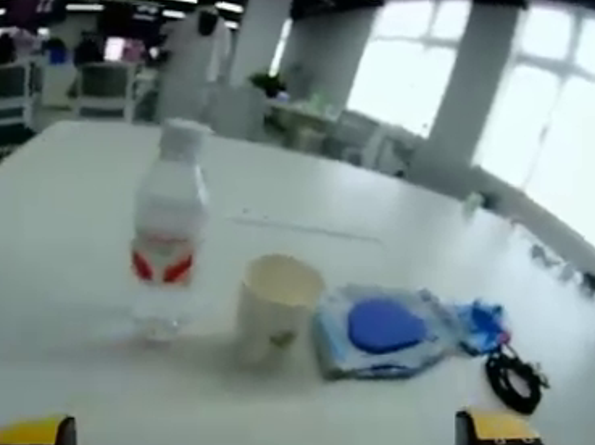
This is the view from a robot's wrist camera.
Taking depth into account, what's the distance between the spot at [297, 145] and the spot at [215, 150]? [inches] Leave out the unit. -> 101.2
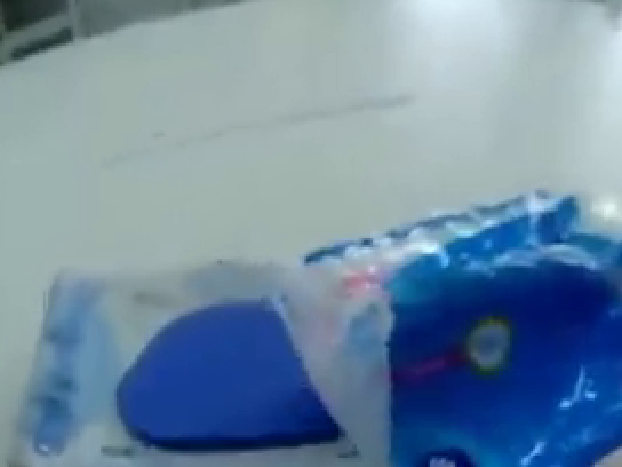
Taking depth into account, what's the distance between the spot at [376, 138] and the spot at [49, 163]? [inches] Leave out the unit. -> 11.9
